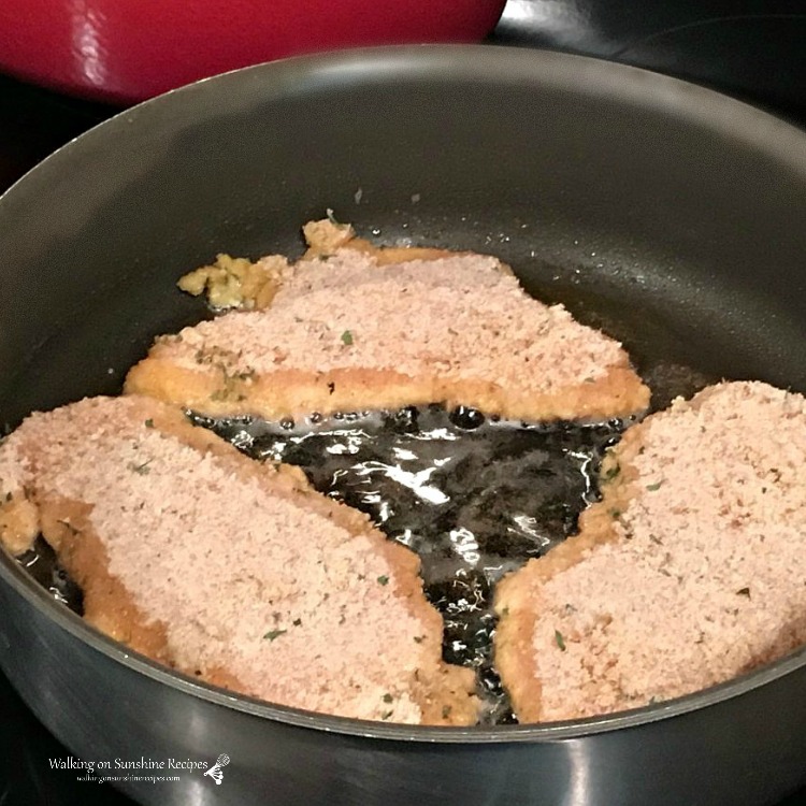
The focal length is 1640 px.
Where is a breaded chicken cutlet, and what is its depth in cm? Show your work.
Position in the image: (384, 342)
Edge pixels: (160, 337), (624, 355)
Apparent size = √((624 - 160)² + (355 - 337)²) = 464 px
True size ≈ 13.5 cm
Distance = focal length · true size / apparent size = 1640 · 13.5 / 464 = 47.7 cm
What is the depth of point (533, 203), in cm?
51.1
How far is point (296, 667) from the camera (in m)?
0.399
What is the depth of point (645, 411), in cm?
47.3
